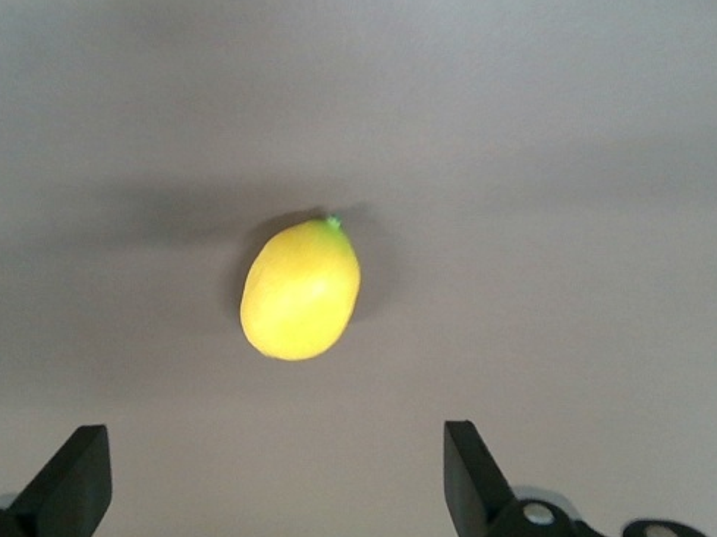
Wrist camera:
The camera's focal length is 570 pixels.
Query: What is the depth gap between the gripper fingertips and the lemon at column 304, row 279, along the approach direction only?
1) 25 centimetres 2) 14 centimetres 3) 7 centimetres 4) 4 centimetres
Result: 2
Query: Point the gripper at the lemon at column 304, row 279: going by the camera picture, up or down?
1) up 2) down
Result: 1
